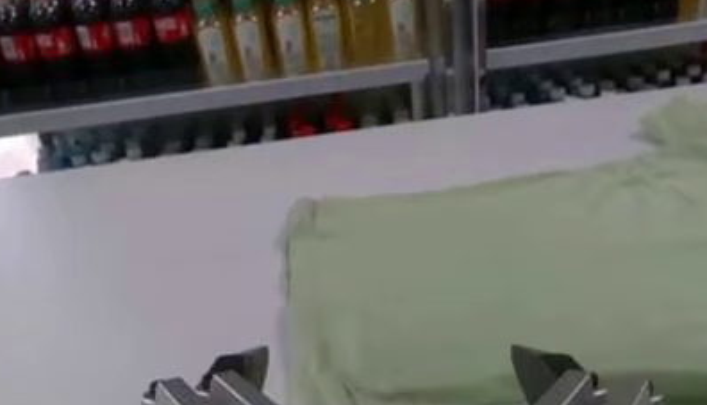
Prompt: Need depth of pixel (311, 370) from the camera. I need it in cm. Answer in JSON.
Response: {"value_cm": 33.4}

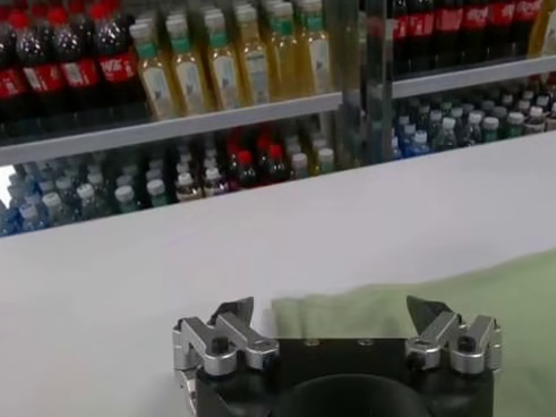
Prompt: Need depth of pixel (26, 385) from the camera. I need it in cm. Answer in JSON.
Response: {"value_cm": 22.7}

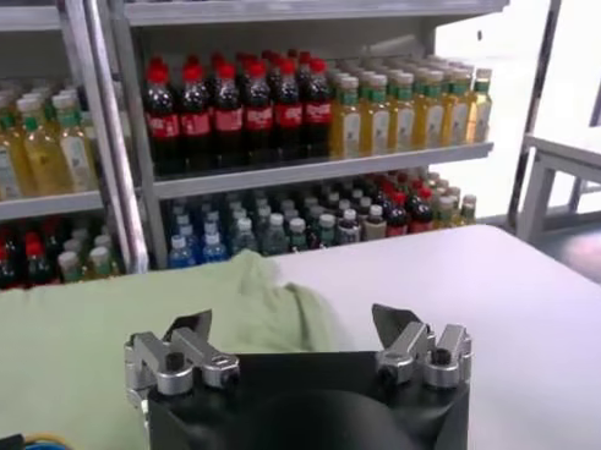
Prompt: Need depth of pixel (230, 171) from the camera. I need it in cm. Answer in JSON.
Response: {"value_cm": 94.1}

